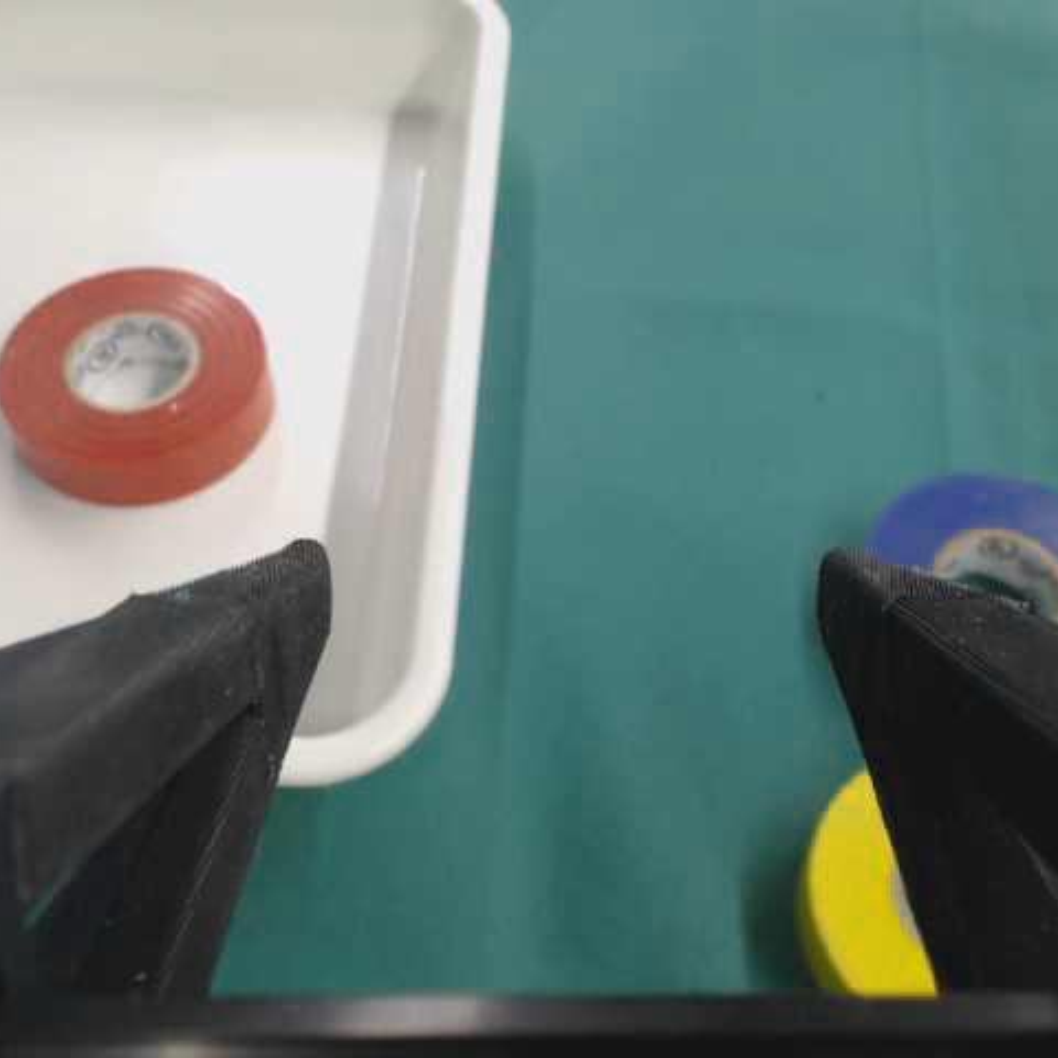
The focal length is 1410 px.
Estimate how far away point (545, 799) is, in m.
0.350
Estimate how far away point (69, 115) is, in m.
0.481
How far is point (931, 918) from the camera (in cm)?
13.3
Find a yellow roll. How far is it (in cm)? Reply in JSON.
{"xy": [858, 931], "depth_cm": 31.6}
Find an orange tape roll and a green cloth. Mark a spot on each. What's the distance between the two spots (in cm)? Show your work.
Orange tape roll: at (133, 386), depth ≈ 41.2 cm
Green cloth: at (829, 254), depth ≈ 46.0 cm
Difference in the image plane ≈ 21.9 cm
Depth difference = 46.0 - 41.2 = 4.8 cm
Distance = √(difference in the image plane² + depth difference²) = √(21.9² + 4.8²) = 22.4 cm
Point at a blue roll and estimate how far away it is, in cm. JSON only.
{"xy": [995, 534], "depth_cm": 38.1}
